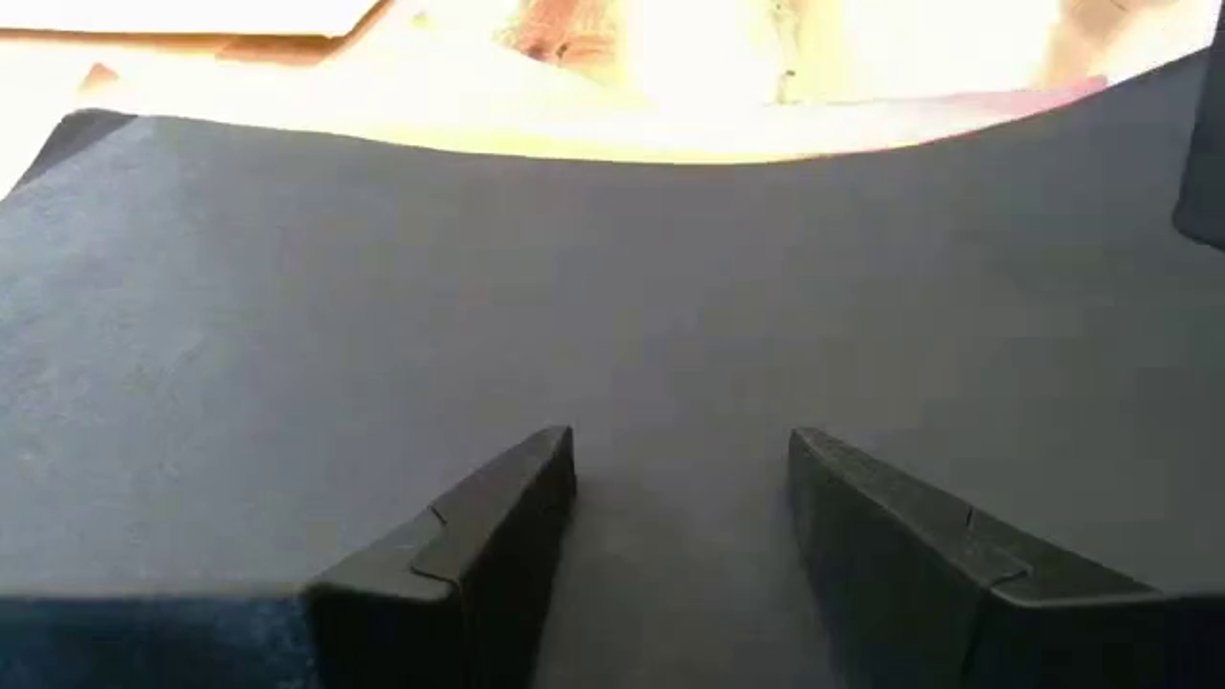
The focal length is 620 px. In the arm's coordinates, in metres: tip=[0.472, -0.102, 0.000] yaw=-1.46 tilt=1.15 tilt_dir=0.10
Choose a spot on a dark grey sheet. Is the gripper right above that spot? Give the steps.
Dark grey sheet: pixel (577, 251)
Spot straight below the gripper: (672, 470)
Error right in the picture: about -0.020 m
Error up in the picture: about 0.059 m
Picture right, in the arm's axes = (cos(yaw), sin(yaw)) = (cos(-1.46), sin(-1.46)) = (0.111, -0.994)
Picture up, in the arm's axes = (-sin(yaw), cos(yaw)) = (0.994, 0.111)
Move = error right * picture right + error up * picture up = -0.020 * (0.111, -0.994) + 0.059 * (0.994, 0.111) = (0.056, 0.026) m
New position = tip + move = (0.472, -0.102) + (0.056, 0.026) = (0.528, -0.076) m
Distance to move = sqrt(0.056^2 + 0.026^2) = 0.062 m
Lined up (within 0.02 m)? 0.062 >= 0.02, so no
